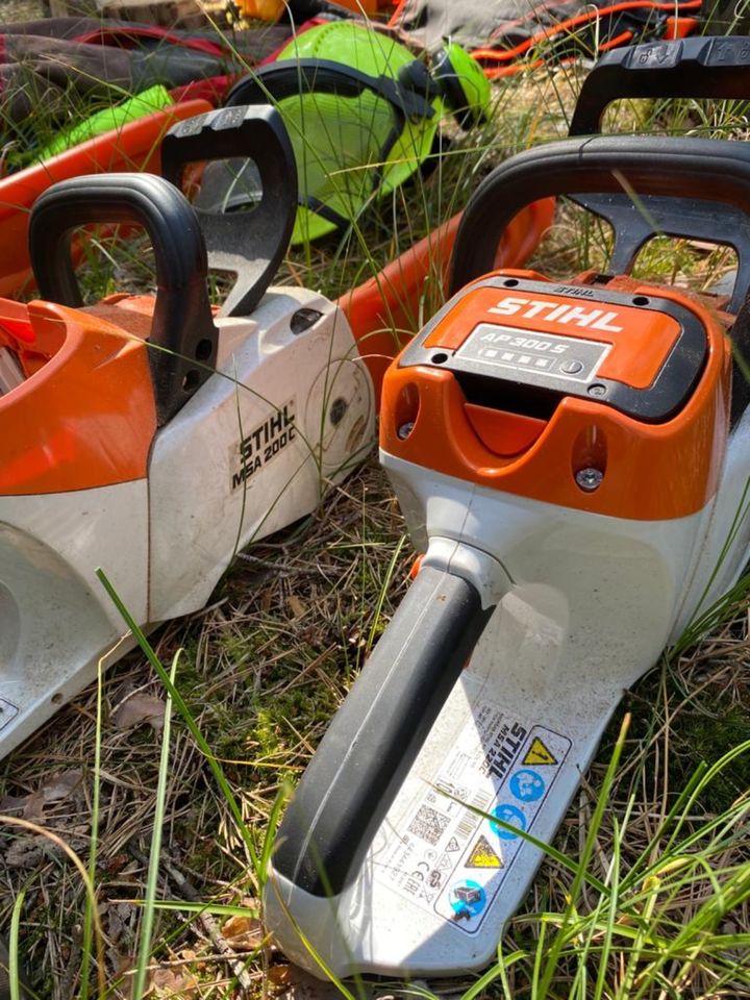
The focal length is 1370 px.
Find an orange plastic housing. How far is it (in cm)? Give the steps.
Pixel: (571, 435)
Edge pixels: (380, 426), (724, 439)
Apparent size = √((724 − 380)² + (439 − 426)²) = 344 px
Physical size ≈ 13.9 cm
Depth = focal length × physical size / apparent size = 1370 × 13.9 / 344 = 55.4 cm
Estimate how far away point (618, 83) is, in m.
0.673
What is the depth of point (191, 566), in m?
0.721
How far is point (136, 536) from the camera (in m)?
0.684
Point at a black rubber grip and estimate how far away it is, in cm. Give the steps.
Pixel: (377, 732)
Edge pixels: (299, 885), (461, 579)
Apparent size = √((461 − 299)² + (885 − 579)²) = 346 px
Physical size ≈ 13.5 cm
Depth = focal length × physical size / apparent size = 1370 × 13.5 / 346 = 53.5 cm
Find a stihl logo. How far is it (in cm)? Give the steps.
Pixel: (557, 314)
Edge pixels: (491, 306), (622, 328)
Apparent size = √((622 − 491)² + (328 − 306)²) = 133 px
Physical size ≈ 5.6 cm
Depth = focal length × physical size / apparent size = 1370 × 5.6 / 133 = 57.7 cm
